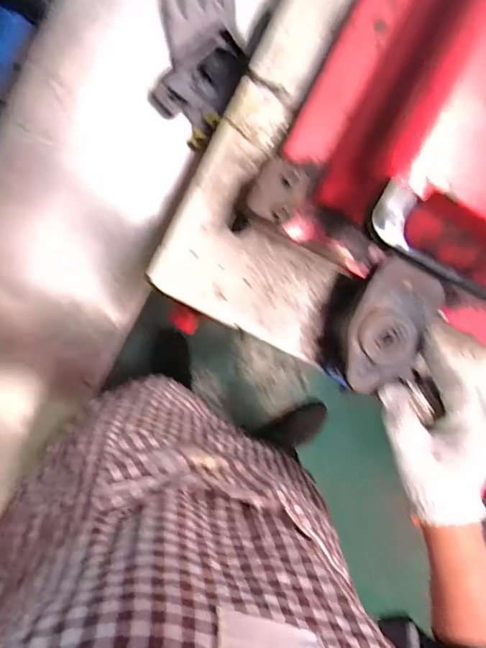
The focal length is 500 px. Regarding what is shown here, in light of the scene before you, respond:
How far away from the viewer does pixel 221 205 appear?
461 millimetres

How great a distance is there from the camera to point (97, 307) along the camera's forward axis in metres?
0.627

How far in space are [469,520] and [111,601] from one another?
0.325m

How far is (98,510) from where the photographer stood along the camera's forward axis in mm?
369

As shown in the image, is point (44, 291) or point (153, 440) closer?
point (153, 440)

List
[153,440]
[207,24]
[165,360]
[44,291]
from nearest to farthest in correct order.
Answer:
[153,440], [207,24], [44,291], [165,360]

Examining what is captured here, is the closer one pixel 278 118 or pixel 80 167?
pixel 278 118

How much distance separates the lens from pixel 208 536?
1.194 ft

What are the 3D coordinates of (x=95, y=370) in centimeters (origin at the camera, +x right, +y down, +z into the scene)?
(-18.6, 5.8, 62.8)

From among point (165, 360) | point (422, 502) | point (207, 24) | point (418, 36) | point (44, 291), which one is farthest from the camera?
point (165, 360)

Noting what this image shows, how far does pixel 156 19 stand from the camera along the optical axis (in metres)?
0.573

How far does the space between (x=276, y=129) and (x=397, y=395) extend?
263mm

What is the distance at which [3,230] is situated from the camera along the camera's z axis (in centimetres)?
60.7

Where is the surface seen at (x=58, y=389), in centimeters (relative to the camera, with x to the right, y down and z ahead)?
(-23.2, 8.3, 62.8)

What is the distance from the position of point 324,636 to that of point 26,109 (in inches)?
23.20

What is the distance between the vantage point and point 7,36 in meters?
0.584

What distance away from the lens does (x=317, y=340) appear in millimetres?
490

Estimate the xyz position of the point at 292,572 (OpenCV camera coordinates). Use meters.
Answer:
(0.033, 0.167, 0.335)

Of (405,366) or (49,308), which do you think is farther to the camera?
(49,308)

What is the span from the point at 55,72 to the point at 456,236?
1.535 ft

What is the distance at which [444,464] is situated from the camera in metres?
0.413

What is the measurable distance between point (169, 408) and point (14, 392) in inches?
7.54

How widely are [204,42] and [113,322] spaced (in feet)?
1.132
